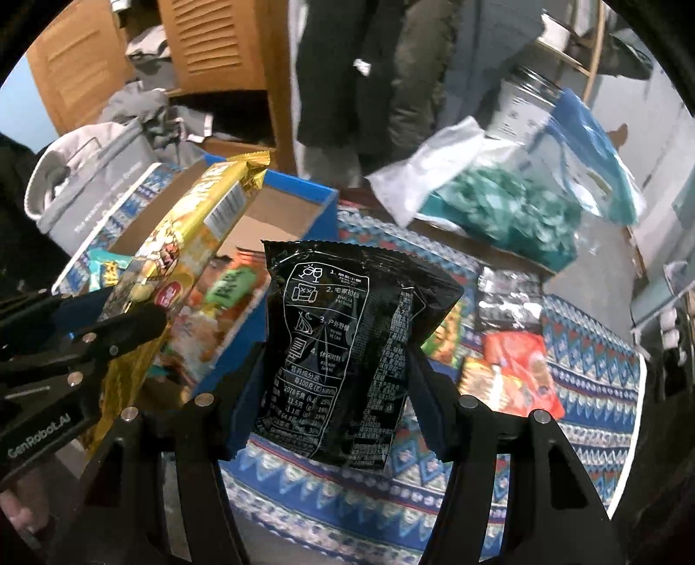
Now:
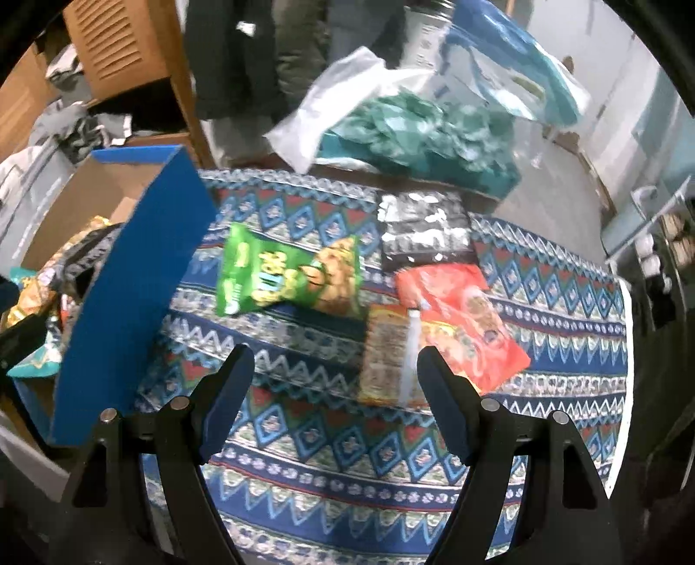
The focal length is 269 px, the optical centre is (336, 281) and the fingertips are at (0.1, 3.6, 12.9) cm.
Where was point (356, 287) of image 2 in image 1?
[456, 342]
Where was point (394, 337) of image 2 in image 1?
[483, 385]
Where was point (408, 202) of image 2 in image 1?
[502, 279]
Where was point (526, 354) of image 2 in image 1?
[562, 407]
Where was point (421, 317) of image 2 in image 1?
[501, 371]
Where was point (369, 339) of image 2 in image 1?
[463, 384]
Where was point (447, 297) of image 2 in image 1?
[519, 357]
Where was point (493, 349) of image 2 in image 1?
[543, 400]
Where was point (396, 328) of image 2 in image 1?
[486, 378]
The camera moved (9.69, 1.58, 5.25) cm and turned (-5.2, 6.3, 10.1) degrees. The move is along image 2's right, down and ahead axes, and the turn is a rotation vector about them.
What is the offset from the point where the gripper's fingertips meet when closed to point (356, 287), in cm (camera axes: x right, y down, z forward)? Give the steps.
Match in image 1: (456, 342)
Lens distortion: too large to triangulate
Estimated depth ≈ 24.8 cm
Right of the camera = (x − centre x) × depth / focal length = (356 − 336) × 24.8 / 269 = 1.8 cm
Down from the camera = (y − centre y) × depth / focal length = (287 − 281) × 24.8 / 269 = 0.6 cm
Offset = (right, down, depth) − fingertips = (1.8, 0.6, 24.8) − (0.1, 3.6, 12.9) = (1.7, -3.0, 11.9) cm
Between the fingers? no
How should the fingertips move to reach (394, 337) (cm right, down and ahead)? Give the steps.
Match in image 1: (483, 385)
Lens distortion: too large to triangulate
Estimated depth ≈ 21.0 cm
Right of the camera ≈ 4.7 cm
Down from the camera ≈ 4.5 cm
Offset = (right, down, depth) − fingertips = (4.7, 4.5, 21.0) − (0.1, 3.6, 12.9) = (4.6, 0.9, 8.1) cm
Between the fingers? no
